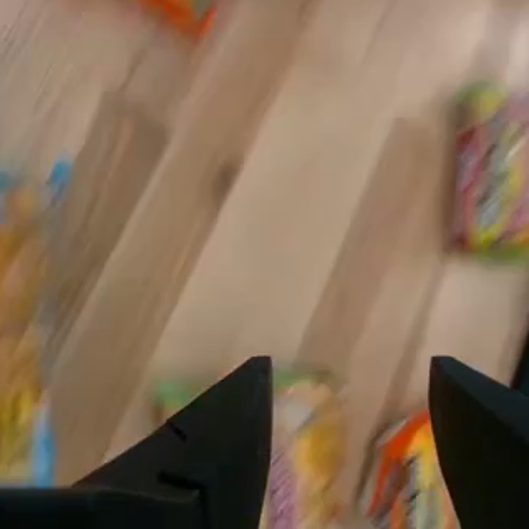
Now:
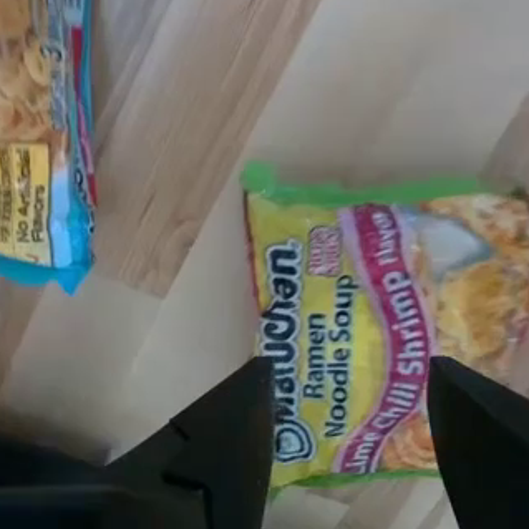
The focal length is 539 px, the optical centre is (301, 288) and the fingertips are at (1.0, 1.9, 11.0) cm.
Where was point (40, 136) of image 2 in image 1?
[29, 383]
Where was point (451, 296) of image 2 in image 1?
[300, 447]
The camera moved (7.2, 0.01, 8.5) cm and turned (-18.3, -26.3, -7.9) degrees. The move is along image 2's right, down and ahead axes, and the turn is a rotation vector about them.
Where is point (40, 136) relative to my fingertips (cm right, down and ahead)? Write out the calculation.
In image 1: (29, 383)
Lens distortion: small
Without the rotation = (29, 383) rotated by (18.3, 26.3, 7.9) degrees = (299, 188)
Parallax in x = 299 - 40 = 259 px
Pixels from centre = 299 - 301 = -2 px
Depth = (focal length * move right - pixels from centre * move ahead) / parallax = (539 * 7.2 - (-2) * 8.5) / 259 = (3880.8 - (-17)) / 259 = 3897.8 / 259 = 15.0 cm
Right of the camera = (x - centre x) * depth / focal length = (40 - 301) * 15.0 / 539 = -7.3 cm
Down from the camera = (y - centre y) * depth / focal length = (136 - 288) * 15.0 / 539 = -4.2 cm
Offset = (right, down, depth) - fingertips = (-7.3, -4.2, 15.0) - (1.0, 1.9, 11.0) = (-8.3, -6.1, 4.0) cm
Between the fingers? no
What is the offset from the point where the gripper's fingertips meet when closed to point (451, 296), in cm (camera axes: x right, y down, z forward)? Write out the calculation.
In image 1: (300, 447)
Lens distortion: small
Without the rotation = (300, 447) rotated by (18.3, 26.3, 7.9) degrees = (549, 291)
Parallax in x = 549 - 451 = 98 px
Pixels from centre = 549 - 301 = 248 px
Depth = (focal length * move right - pixels from centre * move ahead) / parallax = (539 * 7.2 - 248 * 8.5) / 98 = (3880.8 - 2108) / 98 = 1772.8 / 98 = 18.1 cm
Right of the camera = (x - centre x) * depth / focal length = (451 - 301) * 18.1 / 539 = 5.0 cm
Down from the camera = (y - centre y) * depth / focal length = (296 - 288) * 18.1 / 539 = 0.3 cm
Offset = (right, down, depth) - fingertips = (5.0, 0.3, 18.1) - (1.0, 1.9, 11.0) = (4.0, -1.6, 7.1) cm
Between the fingers? no
